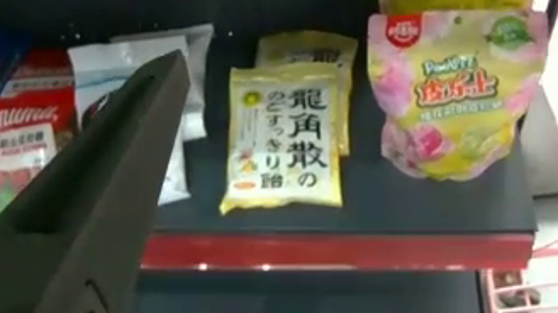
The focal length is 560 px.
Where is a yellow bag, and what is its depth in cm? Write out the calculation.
Pixel: (284, 97)
Endpoints: (229, 139), (332, 136)
Apparent span = √((332 − 229)² + (139 − 136)²) = 103 px
Real span ≈ 12.0 cm
Depth = focal length × real span ÷ apparent span = 560 × 12.0 ÷ 103 = 65.2 cm
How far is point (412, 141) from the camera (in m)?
0.59
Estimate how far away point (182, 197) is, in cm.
61.6
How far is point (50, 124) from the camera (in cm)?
62.3
